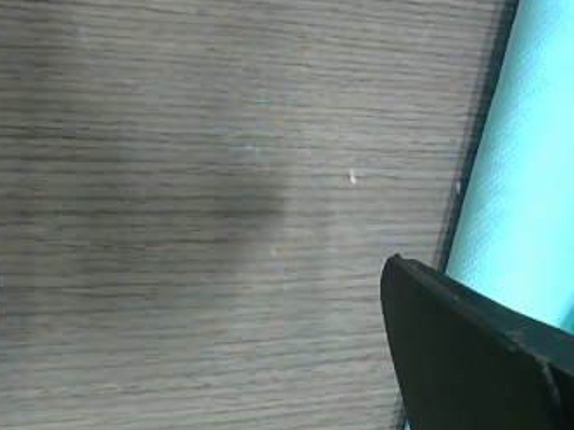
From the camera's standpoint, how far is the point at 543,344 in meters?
0.10

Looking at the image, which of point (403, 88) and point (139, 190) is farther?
point (403, 88)

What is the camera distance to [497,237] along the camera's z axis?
0.20m

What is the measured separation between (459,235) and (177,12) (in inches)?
4.02

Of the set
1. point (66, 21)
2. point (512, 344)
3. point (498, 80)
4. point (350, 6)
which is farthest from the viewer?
point (498, 80)

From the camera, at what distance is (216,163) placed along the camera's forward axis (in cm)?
16.9

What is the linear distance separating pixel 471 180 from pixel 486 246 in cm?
1.9

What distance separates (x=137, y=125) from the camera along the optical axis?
15.9 centimetres

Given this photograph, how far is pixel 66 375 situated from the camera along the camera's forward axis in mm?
167

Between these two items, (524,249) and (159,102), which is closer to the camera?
(159,102)

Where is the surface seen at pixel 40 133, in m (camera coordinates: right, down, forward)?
(-0.057, -0.019, 0.150)

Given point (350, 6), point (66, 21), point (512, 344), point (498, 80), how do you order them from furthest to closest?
point (498, 80) > point (350, 6) > point (66, 21) > point (512, 344)

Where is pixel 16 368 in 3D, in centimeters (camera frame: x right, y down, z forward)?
(-6.7, 3.8, 16.1)

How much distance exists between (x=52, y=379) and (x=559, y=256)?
0.484 ft

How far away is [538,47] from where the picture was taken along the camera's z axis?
19.0 cm

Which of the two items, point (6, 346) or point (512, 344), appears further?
point (6, 346)

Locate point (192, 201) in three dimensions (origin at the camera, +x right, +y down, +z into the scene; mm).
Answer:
(-24, -4, 169)

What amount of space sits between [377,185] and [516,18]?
0.193 feet

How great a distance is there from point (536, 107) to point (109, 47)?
117mm

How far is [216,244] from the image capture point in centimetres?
17.5

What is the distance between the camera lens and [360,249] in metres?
0.19

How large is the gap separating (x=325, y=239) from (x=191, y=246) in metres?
0.04

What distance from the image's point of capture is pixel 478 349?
10.5 centimetres
